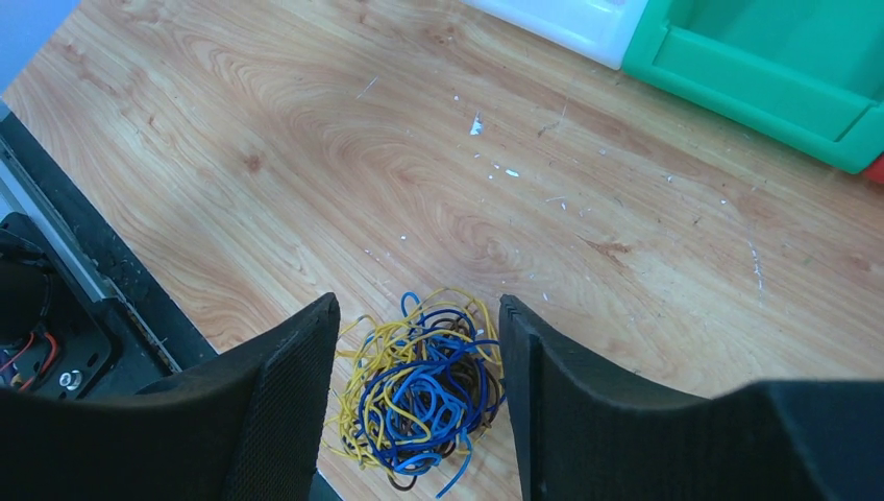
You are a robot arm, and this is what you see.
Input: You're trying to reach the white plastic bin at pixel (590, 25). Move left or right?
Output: The answer is right.
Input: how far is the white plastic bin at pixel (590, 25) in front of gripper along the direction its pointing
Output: Approximately 172 millimeters.
